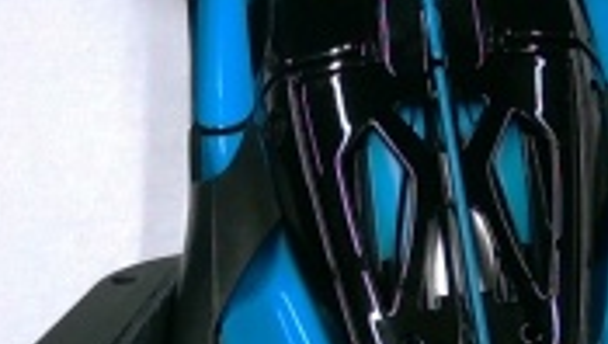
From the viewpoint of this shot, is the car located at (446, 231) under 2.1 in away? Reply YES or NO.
NO
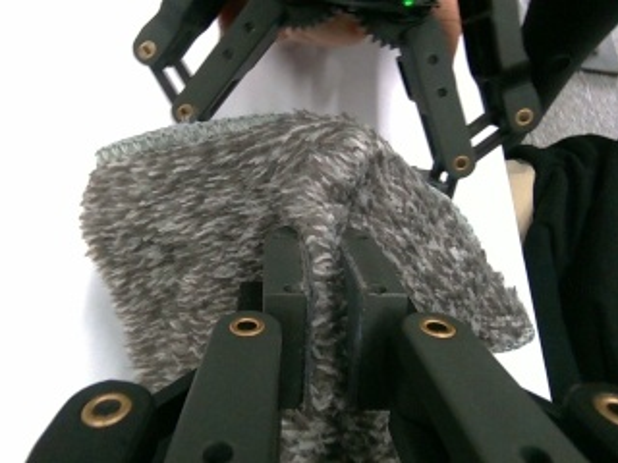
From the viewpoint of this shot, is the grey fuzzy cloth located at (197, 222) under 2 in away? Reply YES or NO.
NO
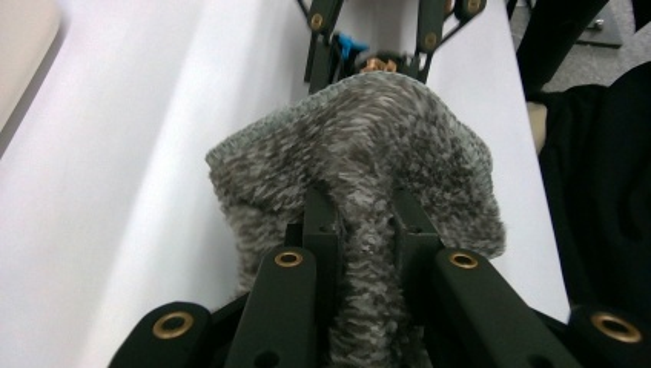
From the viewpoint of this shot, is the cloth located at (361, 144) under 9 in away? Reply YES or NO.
YES
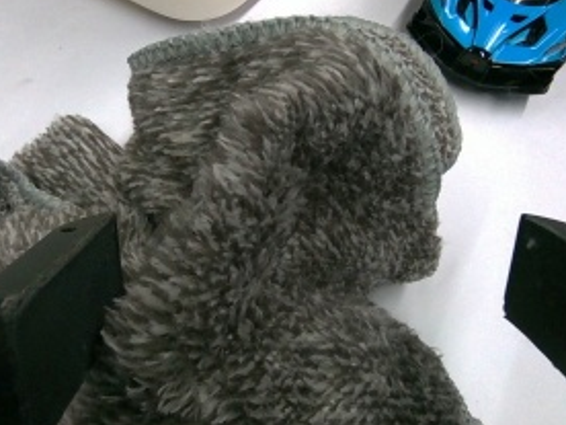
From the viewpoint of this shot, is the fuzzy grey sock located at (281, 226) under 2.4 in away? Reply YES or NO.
NO
